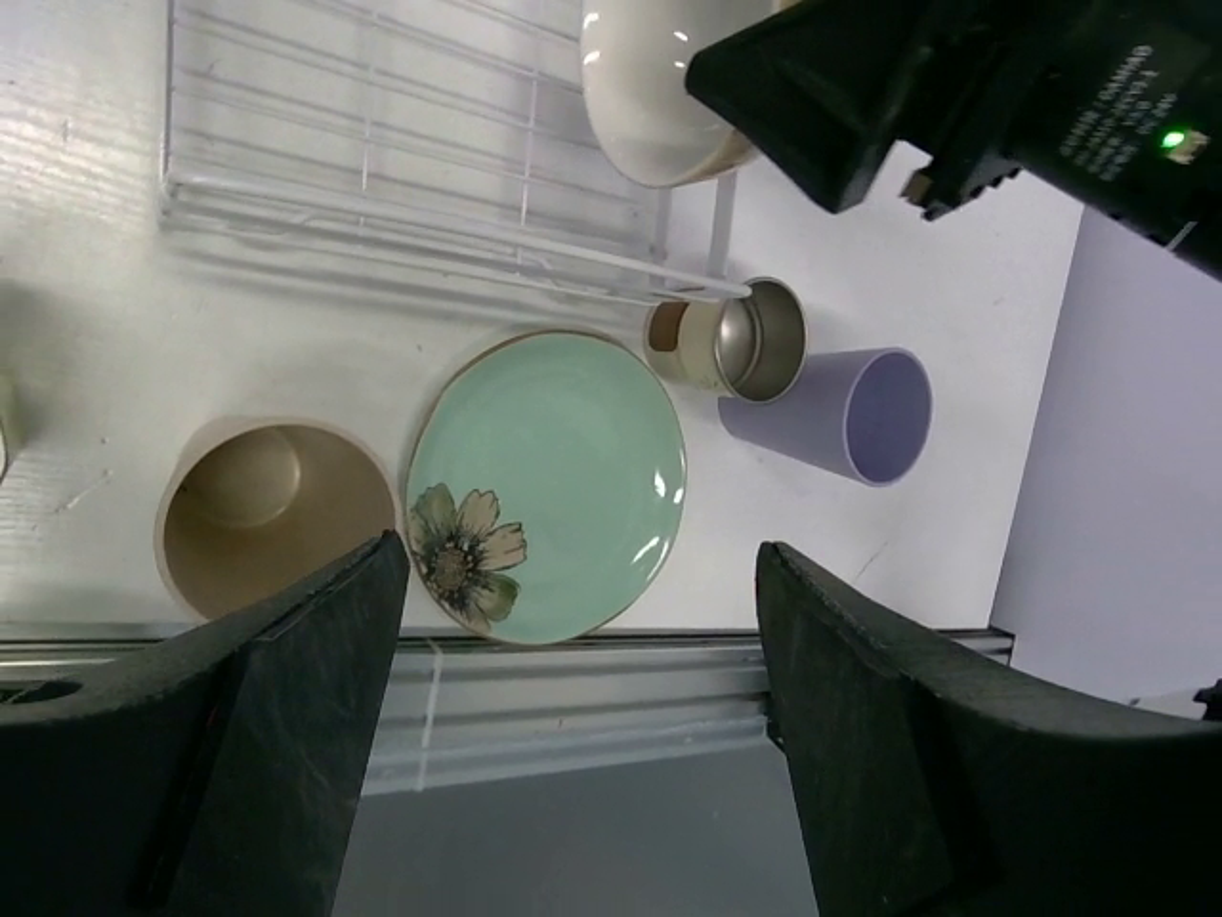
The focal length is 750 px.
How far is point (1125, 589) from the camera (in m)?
0.762
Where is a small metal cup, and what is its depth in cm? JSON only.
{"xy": [739, 348], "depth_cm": 51.2}
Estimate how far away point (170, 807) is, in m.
0.071
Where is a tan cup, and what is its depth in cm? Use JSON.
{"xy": [270, 497], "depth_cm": 39.1}
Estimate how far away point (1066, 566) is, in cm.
81.2
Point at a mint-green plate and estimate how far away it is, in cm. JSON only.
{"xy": [548, 469], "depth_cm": 47.5}
